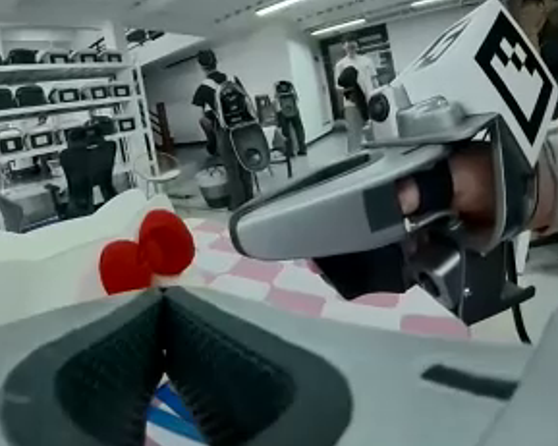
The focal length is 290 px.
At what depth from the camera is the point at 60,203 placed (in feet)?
6.77

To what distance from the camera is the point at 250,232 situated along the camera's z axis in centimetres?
13.8

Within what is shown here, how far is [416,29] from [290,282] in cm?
717.2

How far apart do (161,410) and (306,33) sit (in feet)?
21.52

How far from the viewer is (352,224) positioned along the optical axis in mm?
128

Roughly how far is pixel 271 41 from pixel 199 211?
11.835ft

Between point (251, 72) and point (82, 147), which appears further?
point (251, 72)

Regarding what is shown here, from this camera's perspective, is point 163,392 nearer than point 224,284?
Yes

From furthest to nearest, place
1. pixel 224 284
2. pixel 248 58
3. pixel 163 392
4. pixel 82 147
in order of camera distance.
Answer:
pixel 248 58 → pixel 82 147 → pixel 224 284 → pixel 163 392

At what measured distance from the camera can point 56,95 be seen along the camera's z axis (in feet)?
7.18

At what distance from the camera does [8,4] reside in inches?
64.88

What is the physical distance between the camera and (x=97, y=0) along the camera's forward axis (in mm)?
2611

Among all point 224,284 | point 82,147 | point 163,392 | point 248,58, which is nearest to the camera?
point 163,392

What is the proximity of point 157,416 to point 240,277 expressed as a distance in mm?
272

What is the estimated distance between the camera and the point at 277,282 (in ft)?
1.63

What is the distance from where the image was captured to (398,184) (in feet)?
0.41

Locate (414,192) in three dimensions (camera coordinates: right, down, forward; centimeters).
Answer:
(5.8, -1.1, 13.1)

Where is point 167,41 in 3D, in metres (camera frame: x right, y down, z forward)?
(-1.804, -3.223, 4.261)

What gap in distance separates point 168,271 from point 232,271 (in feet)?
0.92

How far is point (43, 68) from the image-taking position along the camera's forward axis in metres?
1.92

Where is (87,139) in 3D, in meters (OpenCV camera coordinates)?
(-1.505, -0.629, 1.927)

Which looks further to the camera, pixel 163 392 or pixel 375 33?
pixel 375 33

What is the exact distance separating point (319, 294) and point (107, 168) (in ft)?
7.58
